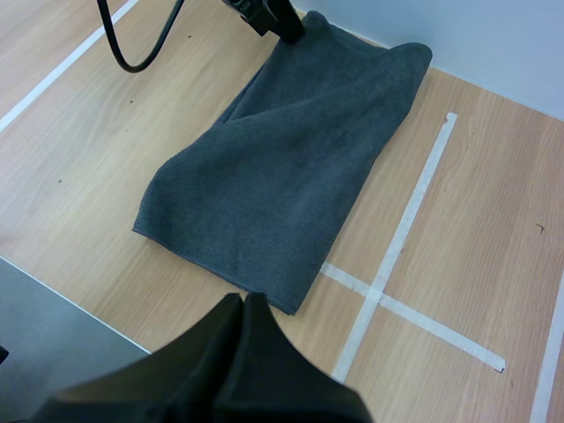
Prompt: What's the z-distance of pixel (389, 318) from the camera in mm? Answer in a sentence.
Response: Pixel (389, 318) sits 316 mm from the camera.

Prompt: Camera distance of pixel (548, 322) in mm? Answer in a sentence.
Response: From the lens, pixel (548, 322) is about 319 mm away.

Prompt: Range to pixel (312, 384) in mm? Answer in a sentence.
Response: Relative to the camera, pixel (312, 384) sits at a depth of 60 mm.

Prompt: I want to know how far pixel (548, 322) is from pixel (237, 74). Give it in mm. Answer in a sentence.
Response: As the crow flies, pixel (548, 322) to pixel (237, 74) is 424 mm.

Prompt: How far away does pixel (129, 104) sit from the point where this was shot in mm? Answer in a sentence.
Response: Pixel (129, 104) has a depth from the camera of 397 mm.

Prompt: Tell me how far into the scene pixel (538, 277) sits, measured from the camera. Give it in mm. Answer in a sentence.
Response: Pixel (538, 277) is at a depth of 335 mm.

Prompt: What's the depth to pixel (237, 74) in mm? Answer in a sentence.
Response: Along the camera's viewing axis, pixel (237, 74) is 418 mm out.

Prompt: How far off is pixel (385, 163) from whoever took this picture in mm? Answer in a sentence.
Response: The image puts pixel (385, 163) at a depth of 378 mm.

